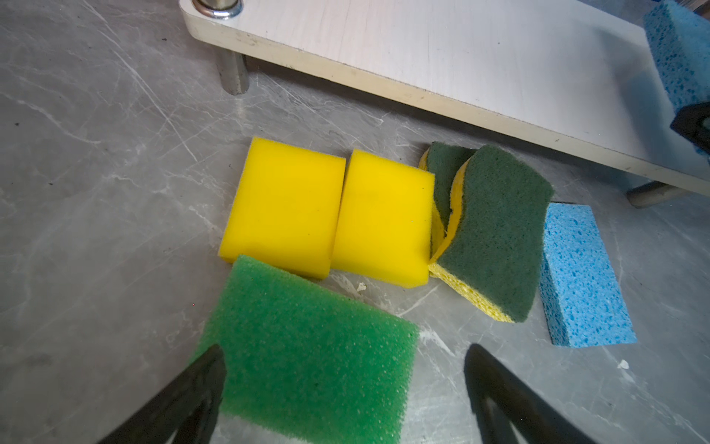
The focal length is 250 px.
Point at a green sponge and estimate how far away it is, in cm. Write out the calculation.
Location: (319, 355)
Edges: (207, 323), (405, 402)
Apparent size = √((405 − 207)² + (402 − 323)²) = 213 px
Real size ≈ 11.4 cm
Depth = focal length × real size / apparent size = 250 × 11.4 / 213 = 13.4 cm
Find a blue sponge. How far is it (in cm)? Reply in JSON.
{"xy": [580, 292], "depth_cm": 22.1}
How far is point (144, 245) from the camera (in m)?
0.17
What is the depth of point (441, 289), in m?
0.21
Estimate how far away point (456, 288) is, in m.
0.18
